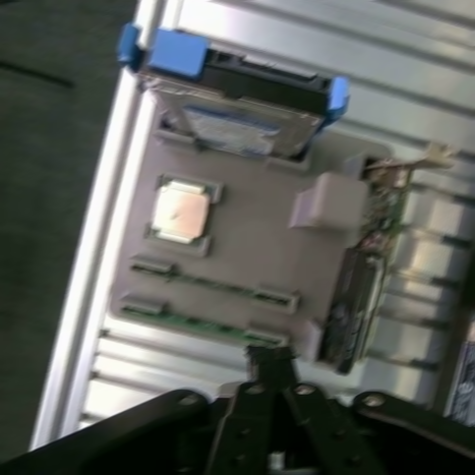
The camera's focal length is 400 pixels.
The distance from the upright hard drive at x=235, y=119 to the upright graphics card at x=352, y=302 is 15.5 centimetres.
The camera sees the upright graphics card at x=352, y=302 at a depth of 29.5 centimetres.
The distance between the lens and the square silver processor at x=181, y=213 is 34.1 centimetres.
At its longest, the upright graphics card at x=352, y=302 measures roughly 8.9 centimetres.
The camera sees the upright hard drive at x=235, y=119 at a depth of 24.5 centimetres.
